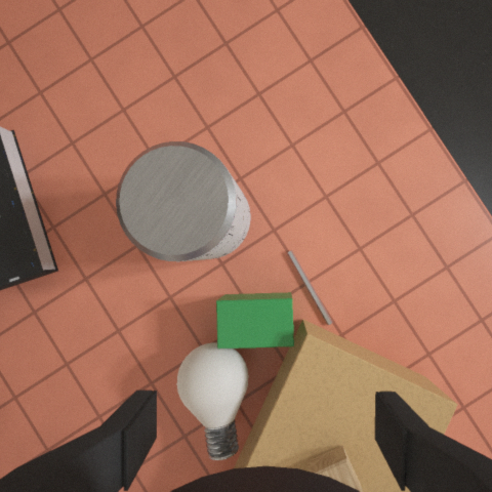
Prompt: The bulb near x=214, y=395 within 0.3 m of the fingers' ends? Answer yes or no.
Response: yes

Prompt: The block near x=255, y=320 within 0.2 m of the fingers' ends? Answer yes or no.
Response: yes

Prompt: The driver bit near x=310, y=287 within 0.12 m of the fingers' ends? Answer yes or no.
Response: no

Prompt: The can near x=181, y=204 within 0.06 m of the fingers' ends? Answer yes or no.
Response: no

Prompt: The block near x=335, y=467 within 0.08 m of the fingers' ends? Answer yes or no.
Response: no

Prompt: The box near x=336, y=407 within 0.059 m of the fingers' ends? Answer yes or no.
Response: no

Prompt: Along the tool's pointing axis, how far past the tip is pixel x=235, y=282 (metres)?
Response: about 0.195 m

Prompt: Is the gripper to the left of pixel x=437, y=149 in the image? Answer yes or no.
Response: yes

